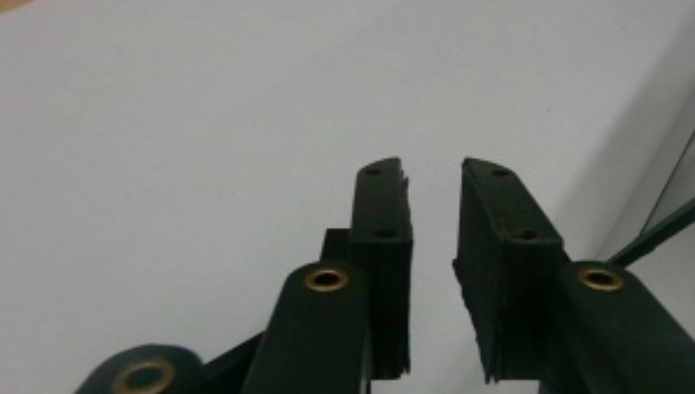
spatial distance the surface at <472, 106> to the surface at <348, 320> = 176 mm
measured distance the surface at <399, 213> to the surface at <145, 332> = 106 mm
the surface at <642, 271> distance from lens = 166 mm
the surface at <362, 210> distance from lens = 90 mm
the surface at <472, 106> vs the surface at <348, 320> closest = the surface at <348, 320>
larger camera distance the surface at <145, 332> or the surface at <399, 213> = the surface at <145, 332>
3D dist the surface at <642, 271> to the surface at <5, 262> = 216 mm
